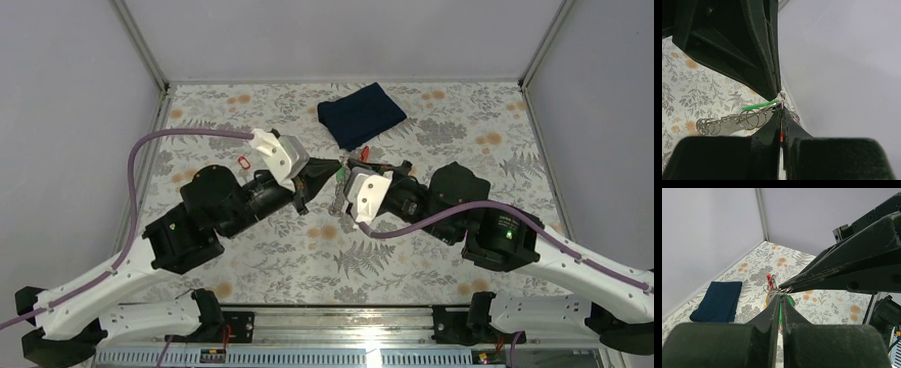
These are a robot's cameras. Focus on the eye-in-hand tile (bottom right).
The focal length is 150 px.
**Question:** Checking: how far is the surface at (690,215) from my camera right now?
**Answer:** Around 23.2 inches

**Question:** Find which of the surface at (785,280) and the surface at (711,335) lies farther from the camera.
**Answer:** The surface at (785,280)

**Question:** The surface at (762,237) or the cloth seen at (718,300), which one's closer?
**Answer:** The cloth seen at (718,300)

